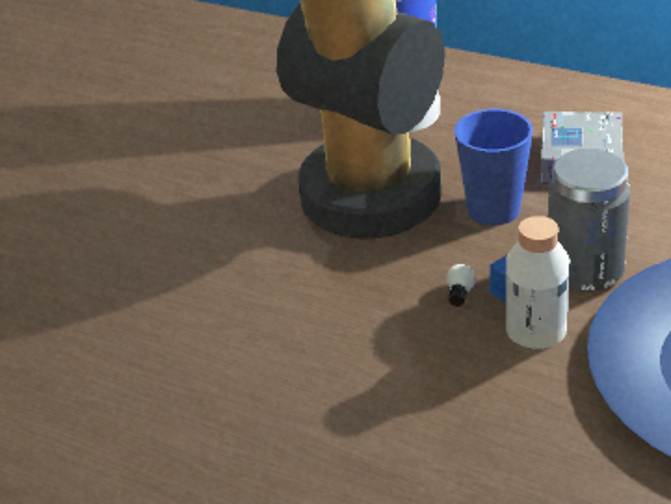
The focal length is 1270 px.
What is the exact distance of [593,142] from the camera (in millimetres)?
1210

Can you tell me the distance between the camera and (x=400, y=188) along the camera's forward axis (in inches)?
45.87

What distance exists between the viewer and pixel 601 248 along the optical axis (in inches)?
41.43

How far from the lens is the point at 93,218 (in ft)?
4.020

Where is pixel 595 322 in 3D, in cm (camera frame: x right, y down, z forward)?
(20.9, 5.7, 103.4)

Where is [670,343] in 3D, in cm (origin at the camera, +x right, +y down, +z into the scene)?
(26.6, 7.2, 102.6)

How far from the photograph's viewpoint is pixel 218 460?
968 mm

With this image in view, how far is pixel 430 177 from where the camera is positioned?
1.175 meters

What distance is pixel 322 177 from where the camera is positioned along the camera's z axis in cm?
118.9

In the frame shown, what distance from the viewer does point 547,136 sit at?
1.223 meters

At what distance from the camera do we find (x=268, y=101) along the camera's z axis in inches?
53.93
